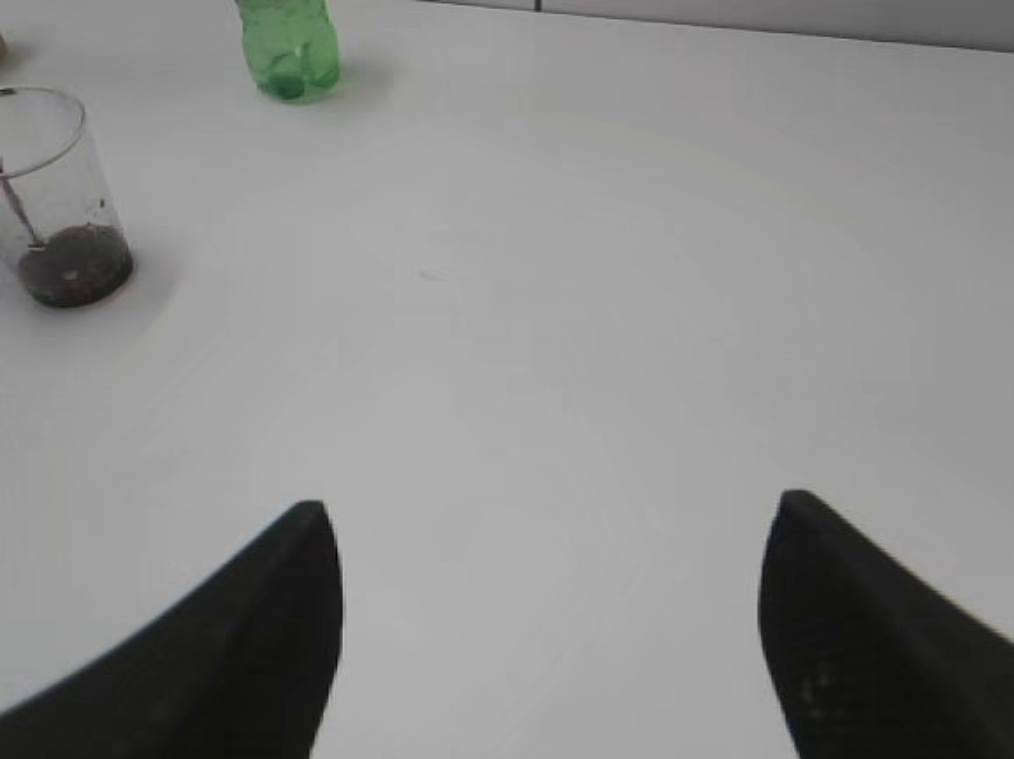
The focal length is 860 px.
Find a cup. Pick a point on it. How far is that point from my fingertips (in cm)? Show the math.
Where the fingertips would meet: at (558, 571), depth ≈ 12.1 cm
Cup: at (57, 197), depth ≈ 39.2 cm
Ahead = object depth − fingertip depth = 39.2 − 12.1 = 27.1 cm
Right of the fingertips ≈ -22.8 cm
Down from the fingertips ≈ -11.2 cm
Total distance = √(ahead² + right² + down²) = √(27.1² + (-22.8)² + (-11.2)²) = 37.1 cm
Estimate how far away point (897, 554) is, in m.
0.365
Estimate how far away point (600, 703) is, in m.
0.321
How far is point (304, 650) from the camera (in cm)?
10.4
